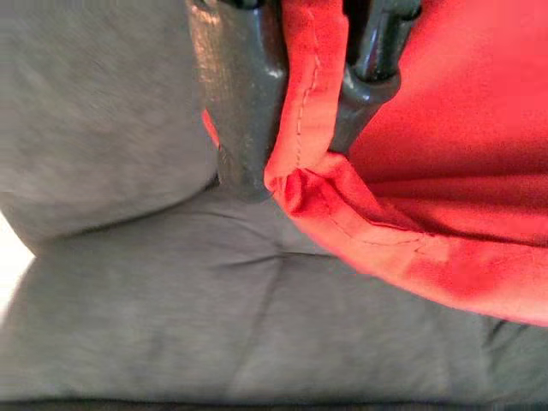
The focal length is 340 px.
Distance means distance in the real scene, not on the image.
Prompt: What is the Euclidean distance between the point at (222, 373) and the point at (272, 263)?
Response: approx 14.9 cm

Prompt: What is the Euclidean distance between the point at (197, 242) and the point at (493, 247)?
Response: approx 39.2 cm

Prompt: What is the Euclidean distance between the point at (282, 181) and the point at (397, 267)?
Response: approx 3.4 cm

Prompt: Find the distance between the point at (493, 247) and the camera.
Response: That's 7.8 cm.

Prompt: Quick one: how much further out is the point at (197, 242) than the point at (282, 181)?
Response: It's 36.7 cm farther away.

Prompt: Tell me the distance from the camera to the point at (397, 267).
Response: 7.7 cm or so.

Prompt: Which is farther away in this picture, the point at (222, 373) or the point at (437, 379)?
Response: The point at (437, 379) lies farther out.

